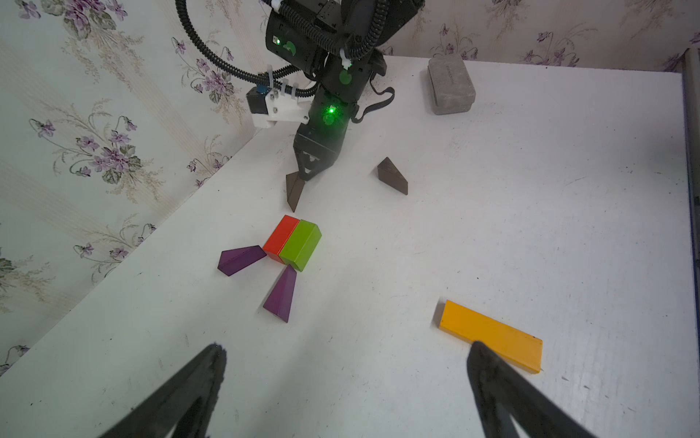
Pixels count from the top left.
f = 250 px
[request] Exercise: find the lateral displacement from the fingertips to the orange bar. In millimeters, please.
[reply] right 146
[request] How far away from the viewer does the orange bar sit, in millimeters?
[reply] 251
